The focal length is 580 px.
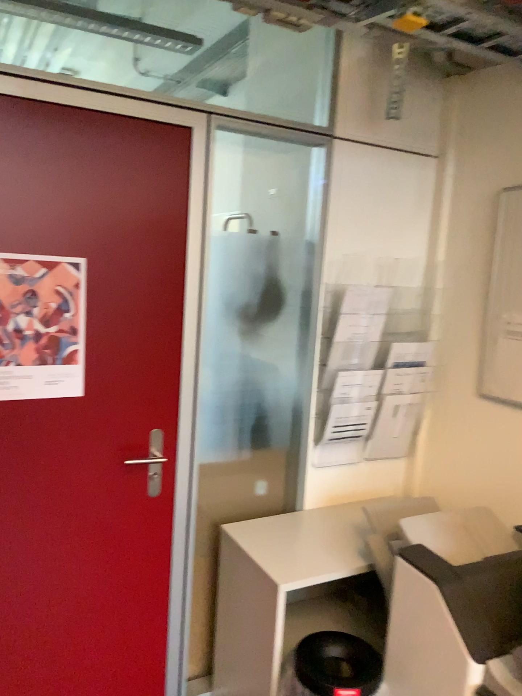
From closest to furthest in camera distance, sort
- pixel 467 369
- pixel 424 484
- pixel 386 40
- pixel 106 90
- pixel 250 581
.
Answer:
pixel 106 90, pixel 250 581, pixel 386 40, pixel 467 369, pixel 424 484

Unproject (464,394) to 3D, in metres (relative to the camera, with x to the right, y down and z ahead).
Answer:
(0.77, 0.20, 2.18)

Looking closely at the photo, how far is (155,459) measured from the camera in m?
1.93

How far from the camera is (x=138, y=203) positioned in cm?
178

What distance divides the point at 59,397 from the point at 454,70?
1.84 m

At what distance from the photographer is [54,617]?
1.84m

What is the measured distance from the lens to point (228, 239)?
216 centimetres

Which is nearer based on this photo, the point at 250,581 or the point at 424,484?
the point at 250,581

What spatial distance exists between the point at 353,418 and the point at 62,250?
4.00ft

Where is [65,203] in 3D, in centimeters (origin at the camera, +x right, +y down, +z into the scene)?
(-56, -40, 168)

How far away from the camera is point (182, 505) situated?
2014 mm

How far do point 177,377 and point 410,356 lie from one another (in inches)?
38.4

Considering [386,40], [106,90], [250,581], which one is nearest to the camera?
[106,90]

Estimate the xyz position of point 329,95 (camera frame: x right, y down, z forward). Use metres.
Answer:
(0.25, -0.89, 2.11)

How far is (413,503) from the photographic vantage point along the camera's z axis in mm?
2090

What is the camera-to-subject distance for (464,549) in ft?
5.61

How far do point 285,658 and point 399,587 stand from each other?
27.8 inches

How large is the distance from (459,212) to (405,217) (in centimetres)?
21

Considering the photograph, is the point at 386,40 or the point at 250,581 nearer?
the point at 250,581

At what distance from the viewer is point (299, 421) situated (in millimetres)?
2209

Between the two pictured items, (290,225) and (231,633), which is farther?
(290,225)

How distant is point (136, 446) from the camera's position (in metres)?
1.89

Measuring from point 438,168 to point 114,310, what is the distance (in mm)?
1399
